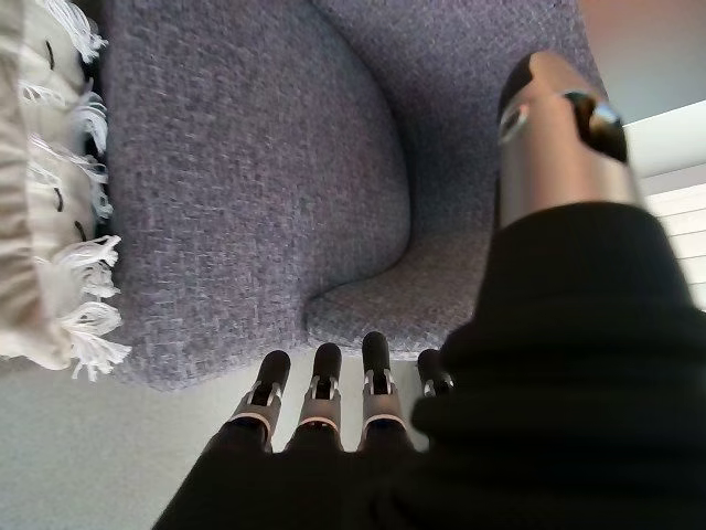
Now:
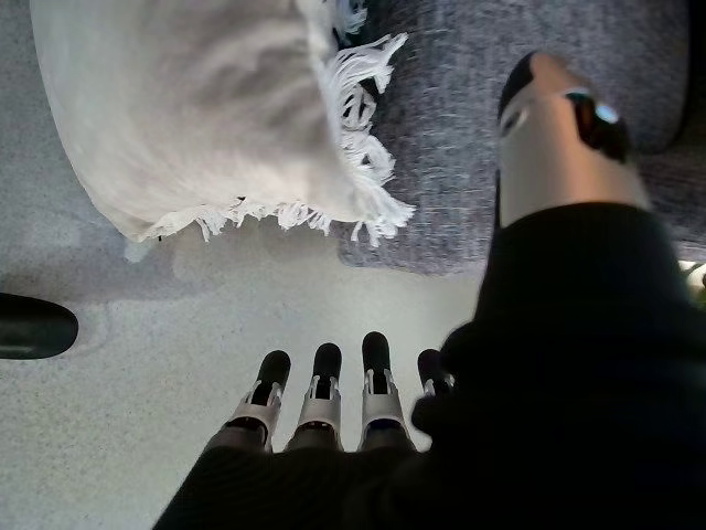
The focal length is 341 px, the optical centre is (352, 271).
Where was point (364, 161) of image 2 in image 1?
[82, 320]
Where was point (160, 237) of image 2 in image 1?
out of view
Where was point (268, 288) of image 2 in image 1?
[67, 403]
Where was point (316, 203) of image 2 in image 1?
[37, 353]
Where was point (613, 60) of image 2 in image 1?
[320, 228]
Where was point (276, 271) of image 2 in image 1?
[78, 384]
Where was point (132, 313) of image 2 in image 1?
out of view
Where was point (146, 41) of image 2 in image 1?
out of view
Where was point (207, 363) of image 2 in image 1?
out of view
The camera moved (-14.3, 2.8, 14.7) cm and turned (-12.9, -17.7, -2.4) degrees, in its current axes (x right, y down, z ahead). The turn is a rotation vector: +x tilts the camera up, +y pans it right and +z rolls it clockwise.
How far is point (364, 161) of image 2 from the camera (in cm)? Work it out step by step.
Match in image 1: (82, 320)
Lens distortion: small
With the camera's turn undone = (82, 320) rotated by (12.9, 17.7, 2.4) degrees = (224, 233)
Disparity in x = 224 − 364 = -140 px
Pixels from centre = 224 − 352 = -128 px
Depth = (focal length × move right − pixels from centre × move ahead) ÷ disparity = (341 × (-14.3) − (-128) × 14.7) ÷ (-140) = (-4876.3 − (-1881.6)) ÷ (-140) = -2994.7 ÷ (-140) = 21.4 cm
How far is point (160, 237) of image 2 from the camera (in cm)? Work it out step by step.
Match in image 1: out of view, so can't triangulate
Depth by eye ≈ 49.5 cm
